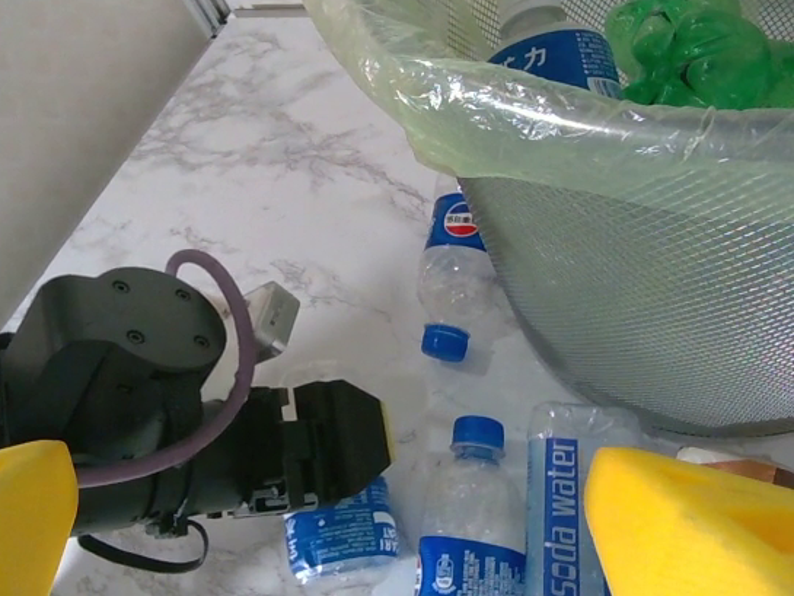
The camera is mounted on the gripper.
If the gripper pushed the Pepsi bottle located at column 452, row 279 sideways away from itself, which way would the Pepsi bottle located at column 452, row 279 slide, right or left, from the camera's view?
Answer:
Right
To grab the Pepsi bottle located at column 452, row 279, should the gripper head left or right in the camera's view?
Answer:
Right
